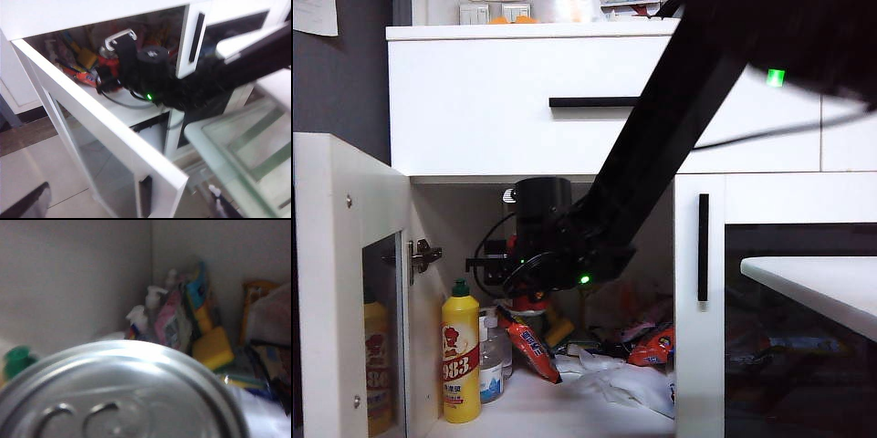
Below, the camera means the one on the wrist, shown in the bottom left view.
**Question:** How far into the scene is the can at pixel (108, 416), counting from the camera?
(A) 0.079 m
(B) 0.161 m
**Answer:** B

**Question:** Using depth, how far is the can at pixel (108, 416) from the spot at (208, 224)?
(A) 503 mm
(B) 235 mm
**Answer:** A

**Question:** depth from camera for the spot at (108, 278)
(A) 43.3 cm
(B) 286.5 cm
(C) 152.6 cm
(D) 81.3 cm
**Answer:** A

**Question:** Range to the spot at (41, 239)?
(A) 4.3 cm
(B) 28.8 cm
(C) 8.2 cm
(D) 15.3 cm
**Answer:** B

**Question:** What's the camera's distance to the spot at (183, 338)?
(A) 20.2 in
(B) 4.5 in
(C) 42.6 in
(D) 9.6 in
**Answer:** A

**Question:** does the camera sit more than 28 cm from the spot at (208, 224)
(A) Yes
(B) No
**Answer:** A

